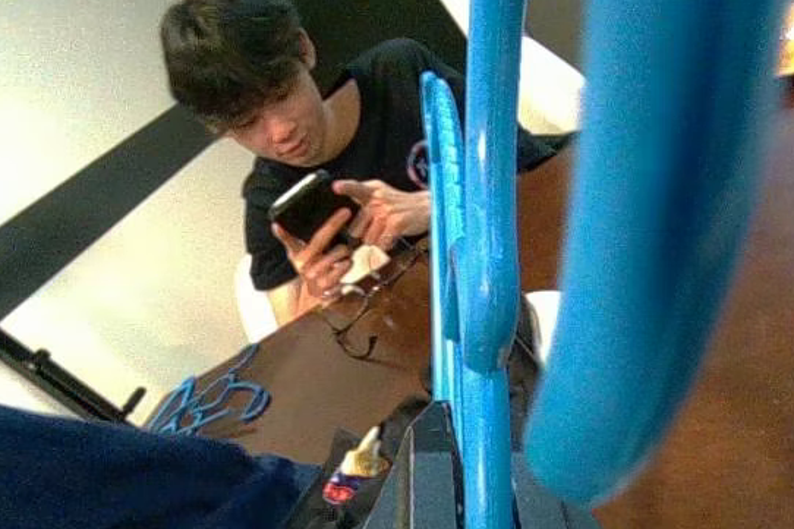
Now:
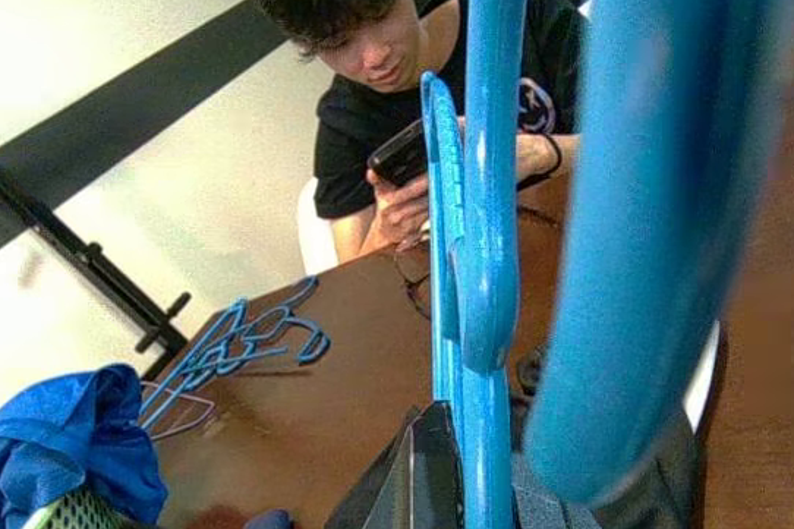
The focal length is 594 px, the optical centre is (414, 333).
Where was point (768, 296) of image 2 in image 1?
hidden
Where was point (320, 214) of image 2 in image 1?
[257, 287]
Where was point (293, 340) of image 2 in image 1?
[238, 403]
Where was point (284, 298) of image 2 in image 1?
[229, 367]
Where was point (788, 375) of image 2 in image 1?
hidden
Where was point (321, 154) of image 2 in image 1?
[251, 232]
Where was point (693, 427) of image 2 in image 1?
hidden
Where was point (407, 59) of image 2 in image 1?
[314, 133]
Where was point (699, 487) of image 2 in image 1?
hidden
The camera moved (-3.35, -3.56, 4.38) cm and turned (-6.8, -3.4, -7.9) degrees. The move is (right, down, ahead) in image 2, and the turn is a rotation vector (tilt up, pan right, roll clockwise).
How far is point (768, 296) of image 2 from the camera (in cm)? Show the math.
Match in image 1: hidden, so can't triangulate
Depth ≈ 30.3 cm
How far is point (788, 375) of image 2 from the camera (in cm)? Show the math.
Match in image 1: hidden, so can't triangulate
Depth ≈ 26.1 cm
